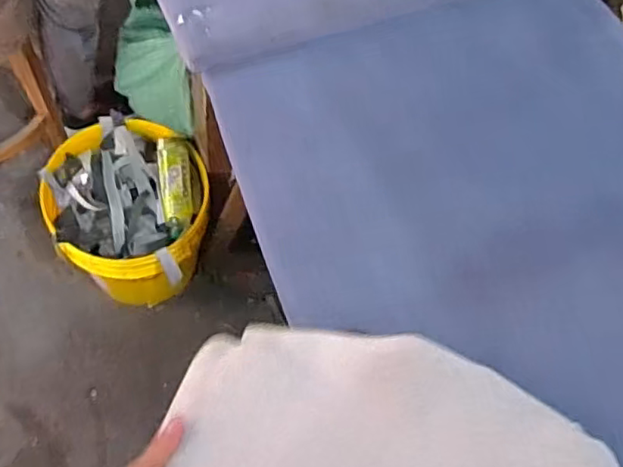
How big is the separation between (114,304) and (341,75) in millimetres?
896

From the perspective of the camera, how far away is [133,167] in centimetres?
125.1

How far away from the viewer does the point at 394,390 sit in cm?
63.2

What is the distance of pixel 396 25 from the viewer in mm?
928

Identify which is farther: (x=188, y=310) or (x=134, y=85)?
(x=188, y=310)

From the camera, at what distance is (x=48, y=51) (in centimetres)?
130.2

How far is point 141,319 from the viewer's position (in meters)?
1.498

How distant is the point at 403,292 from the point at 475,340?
111mm

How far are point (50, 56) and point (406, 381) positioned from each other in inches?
43.36

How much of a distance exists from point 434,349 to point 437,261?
0.201m

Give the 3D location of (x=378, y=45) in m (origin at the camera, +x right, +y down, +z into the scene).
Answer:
(0.101, -0.290, 0.917)

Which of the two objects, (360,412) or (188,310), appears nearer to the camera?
(360,412)

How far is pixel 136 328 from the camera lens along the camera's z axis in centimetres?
149.5

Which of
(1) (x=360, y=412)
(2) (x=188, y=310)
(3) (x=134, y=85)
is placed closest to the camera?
(1) (x=360, y=412)

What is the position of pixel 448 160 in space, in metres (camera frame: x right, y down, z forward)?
(0.201, -0.108, 0.891)

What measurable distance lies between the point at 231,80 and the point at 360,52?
0.204 m

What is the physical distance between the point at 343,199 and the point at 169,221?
49.3cm

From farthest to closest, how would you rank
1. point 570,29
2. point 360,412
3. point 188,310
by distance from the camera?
point 188,310 > point 570,29 > point 360,412

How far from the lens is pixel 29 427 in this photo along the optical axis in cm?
140.4

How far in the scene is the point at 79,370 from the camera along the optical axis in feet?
4.785

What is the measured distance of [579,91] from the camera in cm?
95.2

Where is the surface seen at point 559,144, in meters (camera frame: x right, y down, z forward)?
(0.371, -0.134, 0.906)
